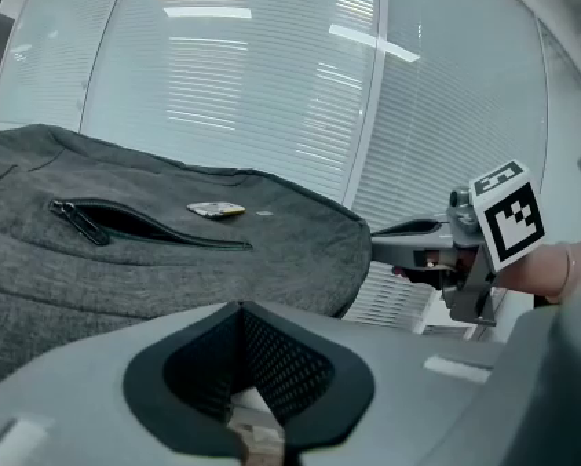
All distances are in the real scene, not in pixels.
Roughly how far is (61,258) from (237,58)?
2.485 ft

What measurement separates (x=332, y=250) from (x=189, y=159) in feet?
2.02

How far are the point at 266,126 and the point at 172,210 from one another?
53.6 cm

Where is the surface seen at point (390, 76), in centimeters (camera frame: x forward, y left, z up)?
(58.9, -37.3, 51.5)

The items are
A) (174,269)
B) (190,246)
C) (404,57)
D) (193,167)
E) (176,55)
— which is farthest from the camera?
(404,57)

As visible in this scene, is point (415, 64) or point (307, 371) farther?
point (415, 64)

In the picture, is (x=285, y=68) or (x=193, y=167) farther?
(x=285, y=68)

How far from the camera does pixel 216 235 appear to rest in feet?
0.62

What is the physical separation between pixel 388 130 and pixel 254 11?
0.63 m

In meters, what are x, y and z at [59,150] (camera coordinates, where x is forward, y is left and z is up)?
(0.145, 0.281, 0.094)

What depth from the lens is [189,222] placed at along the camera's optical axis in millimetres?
181

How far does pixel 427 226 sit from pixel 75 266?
32.0cm

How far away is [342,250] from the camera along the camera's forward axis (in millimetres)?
217

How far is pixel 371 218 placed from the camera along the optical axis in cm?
73.0

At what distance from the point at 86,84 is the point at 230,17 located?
26.12 inches

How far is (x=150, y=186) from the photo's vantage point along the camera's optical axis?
20.8 centimetres

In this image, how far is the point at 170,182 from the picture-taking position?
248mm

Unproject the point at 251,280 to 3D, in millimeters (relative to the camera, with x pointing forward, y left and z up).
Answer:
(141, 26, -33)

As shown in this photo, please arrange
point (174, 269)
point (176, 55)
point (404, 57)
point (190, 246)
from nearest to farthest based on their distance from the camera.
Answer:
1. point (174, 269)
2. point (190, 246)
3. point (176, 55)
4. point (404, 57)

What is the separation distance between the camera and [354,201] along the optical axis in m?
0.71

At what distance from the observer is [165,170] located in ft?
0.91

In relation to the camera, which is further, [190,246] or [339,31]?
[339,31]

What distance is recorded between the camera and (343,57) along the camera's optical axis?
56.4cm
